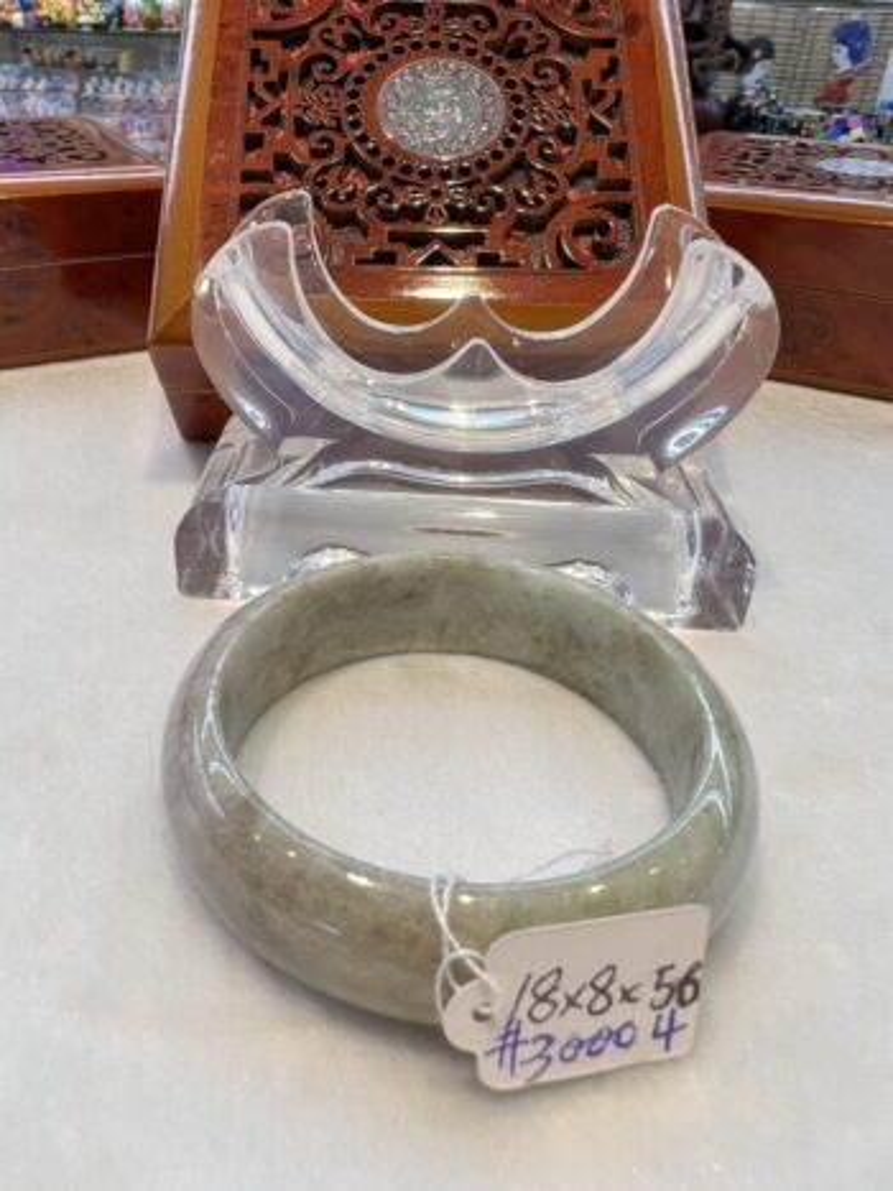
1. The price tag at <583, 998> nearer to the lens than the curved crescent stand holder?
yes
2. Estimate, in the real 3D scene, the distance from the price tag at <583, 998> to the round silver medallion at <440, 108>.
185mm
3. Find the distance between the round silver medallion at <440, 108> and the camera.
309mm
4. What distance separates the spot at <21, 312> from the curved crescent stand holder at <478, 422>?
111mm
5. What is the distance between the camera and the spot at <21, 312>?
336mm
6. For my depth test, please say which of the spot at <794, 952> and the spot at <884, 210> is the farther object.
the spot at <884, 210>
